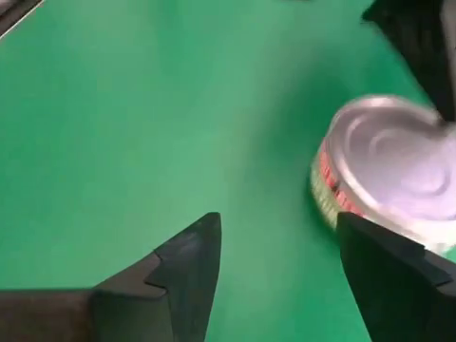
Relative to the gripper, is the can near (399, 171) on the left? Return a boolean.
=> False
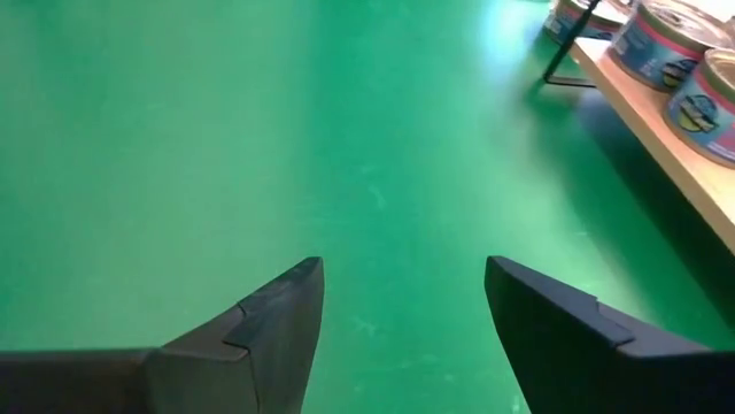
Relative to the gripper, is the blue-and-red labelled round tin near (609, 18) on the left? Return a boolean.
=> False
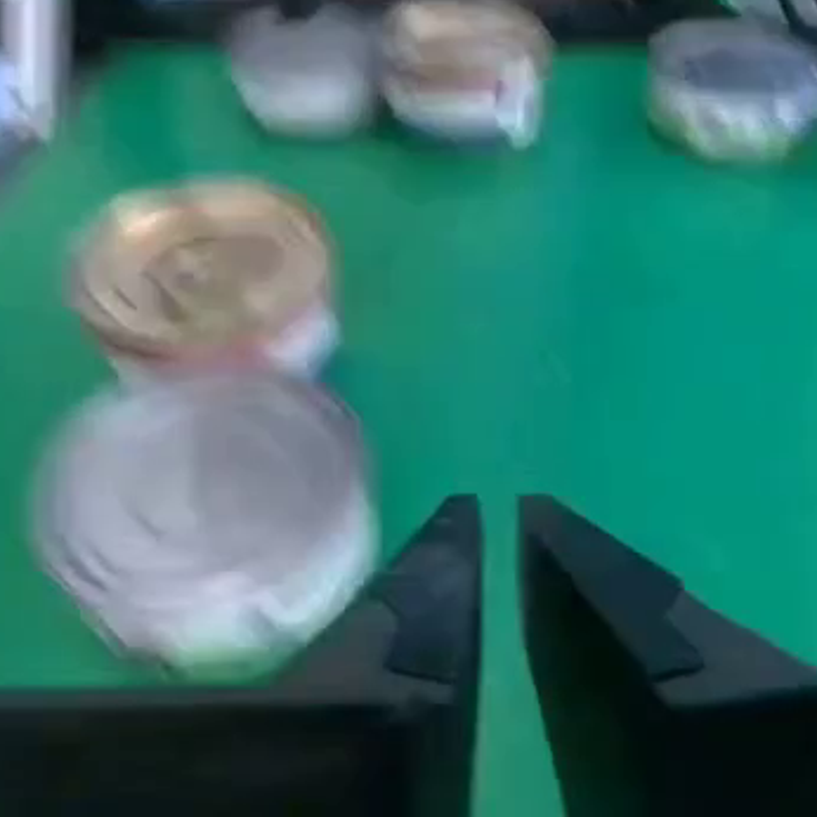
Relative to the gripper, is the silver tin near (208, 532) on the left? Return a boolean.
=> True
